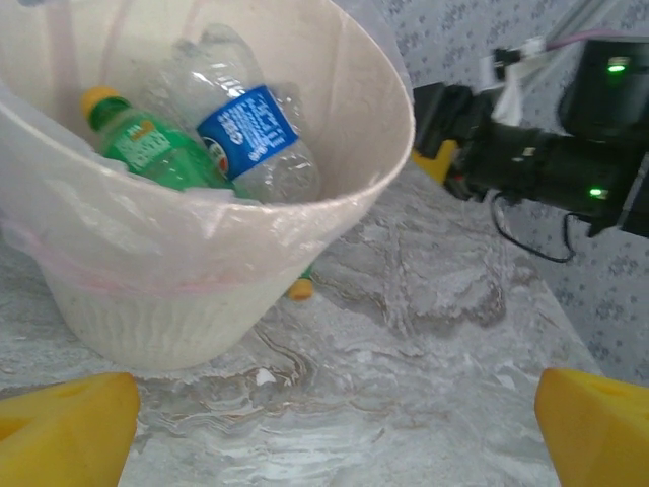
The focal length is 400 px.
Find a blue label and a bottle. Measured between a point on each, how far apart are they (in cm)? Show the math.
Blue label: pixel (248, 131), depth ≈ 24.4 cm
Bottle: pixel (219, 93), depth ≈ 24.5 cm
Difference in the image plane ≈ 3.0 cm
Depth difference = 24.5 - 24.4 = 0.1 cm
Total distance = sqrt(difference in the image plane^2 + depth difference^2) = sqrt(3.0^2 + 0.1^2) = 3.0 cm
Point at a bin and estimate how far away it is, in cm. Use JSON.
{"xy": [160, 274], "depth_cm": 18.0}
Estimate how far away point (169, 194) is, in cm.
15.4
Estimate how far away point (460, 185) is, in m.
0.364
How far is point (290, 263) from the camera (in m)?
0.206
